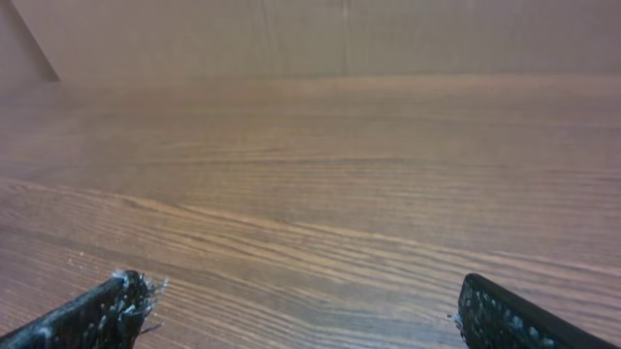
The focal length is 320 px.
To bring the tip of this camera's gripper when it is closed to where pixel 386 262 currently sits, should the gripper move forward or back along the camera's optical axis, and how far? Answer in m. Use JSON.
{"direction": "forward", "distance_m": 0.164}

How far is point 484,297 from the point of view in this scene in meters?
0.08

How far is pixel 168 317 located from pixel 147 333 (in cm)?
1.8

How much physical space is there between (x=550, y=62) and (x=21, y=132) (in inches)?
37.29

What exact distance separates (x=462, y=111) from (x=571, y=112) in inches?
4.97

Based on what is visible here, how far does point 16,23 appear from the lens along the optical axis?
0.80 m

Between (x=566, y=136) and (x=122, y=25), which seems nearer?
(x=566, y=136)

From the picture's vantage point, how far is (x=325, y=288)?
0.815ft

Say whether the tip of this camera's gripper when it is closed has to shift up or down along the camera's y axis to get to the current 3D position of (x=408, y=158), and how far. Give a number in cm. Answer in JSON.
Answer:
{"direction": "up", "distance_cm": 5.2}

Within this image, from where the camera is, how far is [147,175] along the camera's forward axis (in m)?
0.42

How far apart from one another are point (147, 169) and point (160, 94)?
304 mm

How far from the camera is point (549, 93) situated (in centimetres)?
43.7

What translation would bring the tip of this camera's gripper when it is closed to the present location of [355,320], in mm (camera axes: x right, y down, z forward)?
(34, 71, 130)

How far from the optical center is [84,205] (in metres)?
0.39

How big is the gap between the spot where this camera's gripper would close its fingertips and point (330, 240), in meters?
0.19

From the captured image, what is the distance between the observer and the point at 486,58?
505mm

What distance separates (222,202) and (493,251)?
266 millimetres

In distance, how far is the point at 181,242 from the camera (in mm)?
310

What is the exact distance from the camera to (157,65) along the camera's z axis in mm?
734

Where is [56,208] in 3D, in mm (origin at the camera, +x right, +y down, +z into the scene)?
(-312, 45, 387)

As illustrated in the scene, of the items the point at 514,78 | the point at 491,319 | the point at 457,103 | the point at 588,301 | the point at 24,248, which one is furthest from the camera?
the point at 514,78

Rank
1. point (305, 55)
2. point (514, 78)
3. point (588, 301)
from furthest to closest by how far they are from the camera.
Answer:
point (305, 55), point (514, 78), point (588, 301)

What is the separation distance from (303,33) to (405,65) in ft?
0.64

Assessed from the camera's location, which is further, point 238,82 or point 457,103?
point 238,82

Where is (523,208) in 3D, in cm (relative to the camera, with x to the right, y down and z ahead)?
(19.5, 3.2, 28.2)

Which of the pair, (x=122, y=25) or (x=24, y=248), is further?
(x=122, y=25)

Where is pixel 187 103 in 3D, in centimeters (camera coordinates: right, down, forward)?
(-23.1, -13.5, 60.5)
